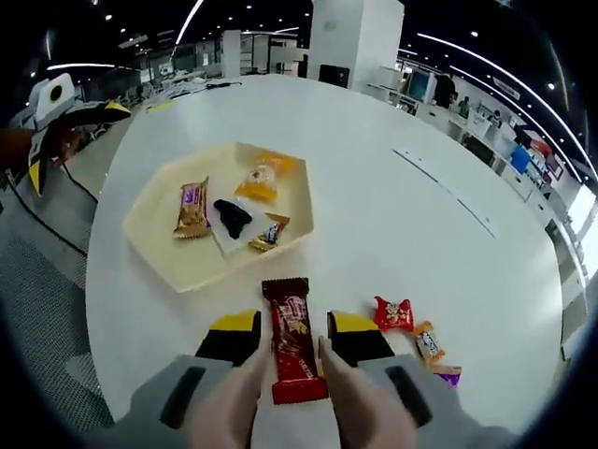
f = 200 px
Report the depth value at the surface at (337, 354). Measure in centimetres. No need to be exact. 6 cm
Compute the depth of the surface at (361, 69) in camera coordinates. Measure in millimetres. 1968 mm
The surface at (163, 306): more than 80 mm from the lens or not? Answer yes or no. yes
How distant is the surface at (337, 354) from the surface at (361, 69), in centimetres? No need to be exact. 304 cm
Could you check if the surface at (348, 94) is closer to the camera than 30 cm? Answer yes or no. no
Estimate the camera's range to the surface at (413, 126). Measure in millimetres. 570 mm
